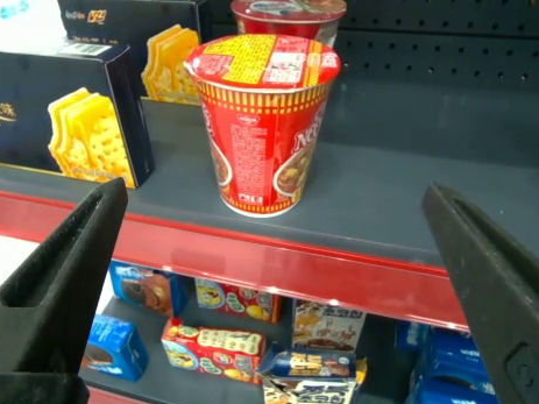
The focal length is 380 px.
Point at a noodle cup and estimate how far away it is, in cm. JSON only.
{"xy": [263, 75], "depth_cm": 21.9}
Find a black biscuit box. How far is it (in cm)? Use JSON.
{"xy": [47, 100], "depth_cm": 27.3}
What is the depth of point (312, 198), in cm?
29.2
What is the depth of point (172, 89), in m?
0.41
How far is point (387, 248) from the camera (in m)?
0.25
